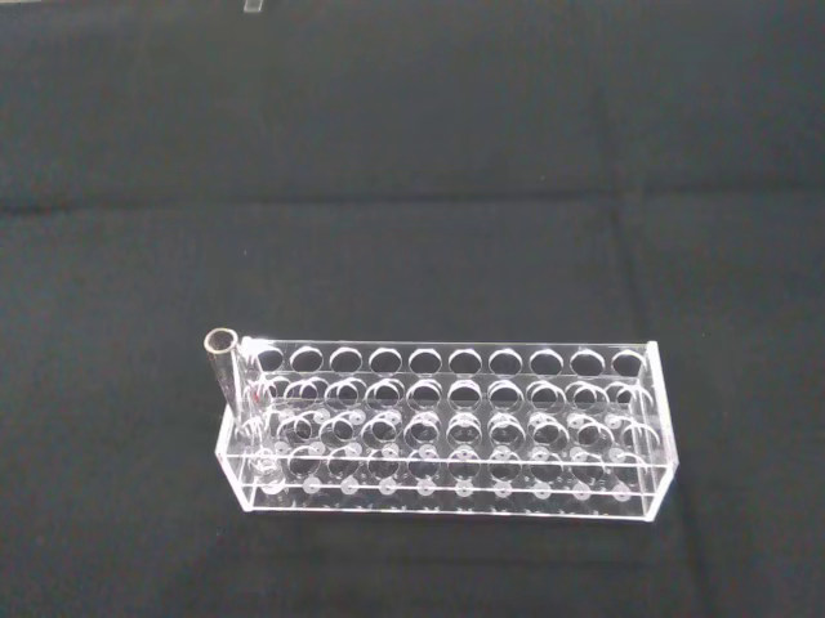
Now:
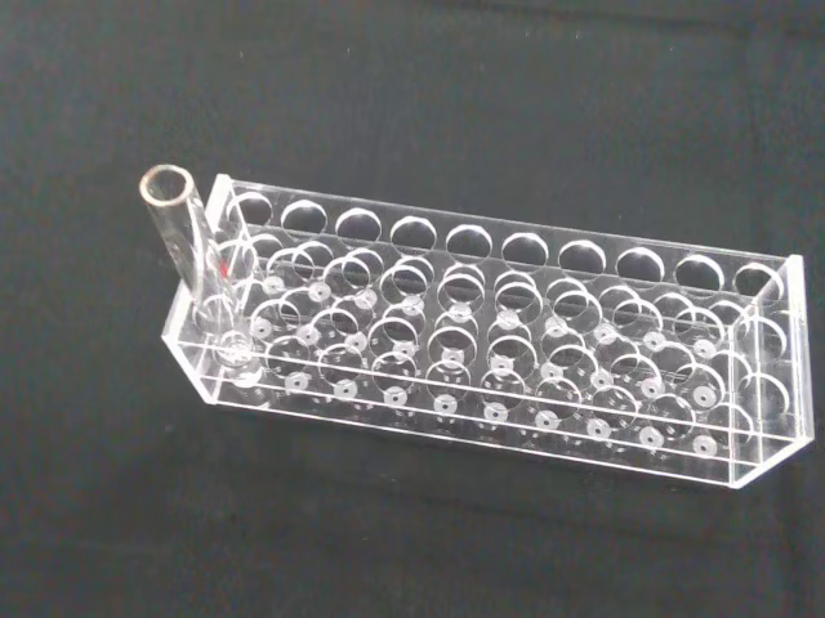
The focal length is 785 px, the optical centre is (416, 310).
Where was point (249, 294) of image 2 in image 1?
[269, 422]
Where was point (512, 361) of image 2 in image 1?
[469, 444]
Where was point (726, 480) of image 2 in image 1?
[641, 515]
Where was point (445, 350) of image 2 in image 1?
[419, 443]
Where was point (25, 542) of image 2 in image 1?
out of view
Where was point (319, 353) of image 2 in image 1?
[326, 459]
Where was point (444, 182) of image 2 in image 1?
[406, 326]
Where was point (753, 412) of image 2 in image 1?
[648, 460]
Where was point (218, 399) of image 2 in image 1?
[253, 505]
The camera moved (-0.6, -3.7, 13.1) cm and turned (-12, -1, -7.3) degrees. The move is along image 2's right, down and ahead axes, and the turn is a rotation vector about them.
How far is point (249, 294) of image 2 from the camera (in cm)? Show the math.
In image 1: (269, 422)
Lens distortion: small
With the camera's turn undone = (269, 422) rotated by (12, 1, 7.3) degrees = (281, 239)
Parallax in y = 239 − 294 = -55 px
Pixels from centre = 239 − 310 = -71 px
Depth = (focal length × move down − pixels from centre × move ahead) / parallax = (785 × (-3.7) − (-71) × 13.1) / (-55) = (-2904.5 − (-930.1)) / (-55) = -1974.4 / (-55) = 35.9 cm
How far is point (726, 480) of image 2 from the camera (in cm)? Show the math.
In image 1: (641, 515)
Lens distortion: small
With the camera's turn undone = (641, 515) rotated by (12, 1, 7.3) degrees = (631, 374)
Parallax in y = 374 − 480 = -106 px
Pixels from centre = 374 − 310 = 64 px
Depth = (focal length × move down − pixels from centre × move ahead) / parallax = (785 × (-3.7) − 64 × 13.1) / (-106) = (-2904.5 − 838.4) / (-106) = -3742.9 / (-106) = 35.3 cm
